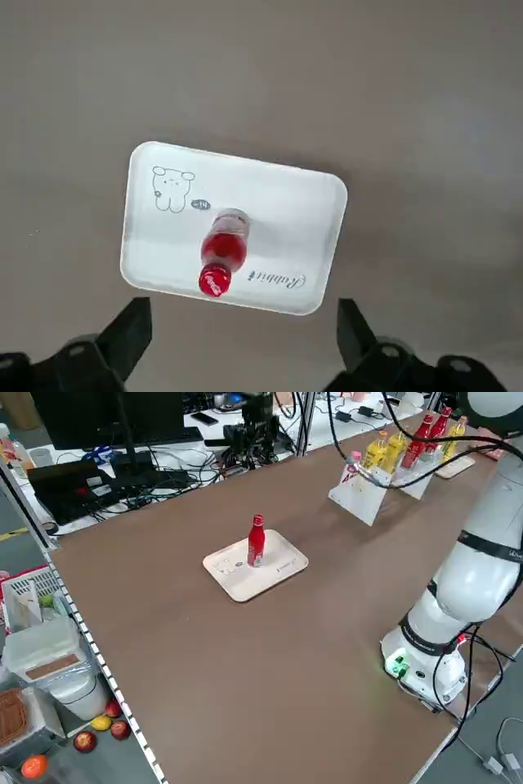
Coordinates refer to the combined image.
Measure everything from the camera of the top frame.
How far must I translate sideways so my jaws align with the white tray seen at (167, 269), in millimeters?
left: 141 mm

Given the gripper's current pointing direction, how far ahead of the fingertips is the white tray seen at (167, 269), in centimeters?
approx. 31.3 cm

